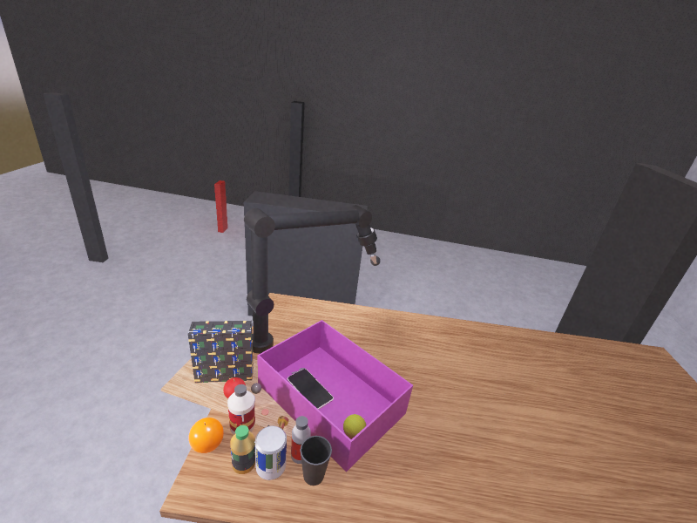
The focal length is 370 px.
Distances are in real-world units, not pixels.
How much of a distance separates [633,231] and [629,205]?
0.474 feet

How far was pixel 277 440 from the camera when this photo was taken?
2.884 ft

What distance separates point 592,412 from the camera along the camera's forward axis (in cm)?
119.2

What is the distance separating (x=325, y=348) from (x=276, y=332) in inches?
7.96

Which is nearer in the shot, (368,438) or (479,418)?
(368,438)

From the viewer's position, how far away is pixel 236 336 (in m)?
1.070

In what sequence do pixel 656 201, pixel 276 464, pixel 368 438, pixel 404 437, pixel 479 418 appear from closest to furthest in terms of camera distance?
1. pixel 276 464
2. pixel 368 438
3. pixel 404 437
4. pixel 479 418
5. pixel 656 201

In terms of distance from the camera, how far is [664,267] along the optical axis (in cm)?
156.8

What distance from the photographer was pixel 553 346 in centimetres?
146.4

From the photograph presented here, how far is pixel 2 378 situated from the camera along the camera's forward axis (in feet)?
6.861

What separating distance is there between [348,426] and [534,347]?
2.824ft

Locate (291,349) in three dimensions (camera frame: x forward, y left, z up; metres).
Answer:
(1.202, 0.184, -0.283)

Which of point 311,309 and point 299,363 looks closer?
point 299,363

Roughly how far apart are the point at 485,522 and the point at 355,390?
47.0cm

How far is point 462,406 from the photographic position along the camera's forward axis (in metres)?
1.160

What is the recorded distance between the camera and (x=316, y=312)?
150.0cm

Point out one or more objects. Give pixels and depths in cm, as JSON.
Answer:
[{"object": "bottle", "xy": [242, 451], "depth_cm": 86.9}, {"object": "phone", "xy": [310, 388], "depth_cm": 114.3}, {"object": "box", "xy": [221, 350], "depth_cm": 108.7}]

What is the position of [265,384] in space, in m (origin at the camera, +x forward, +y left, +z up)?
(1.120, 0.251, -0.371)
